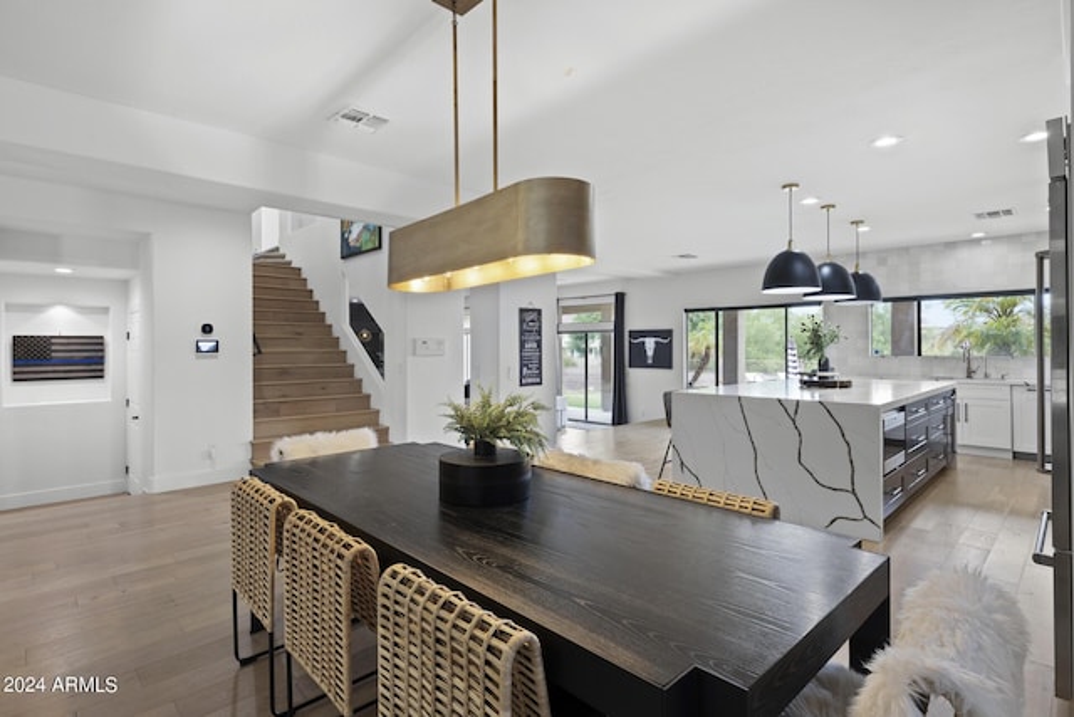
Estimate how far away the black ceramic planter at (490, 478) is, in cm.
200.6
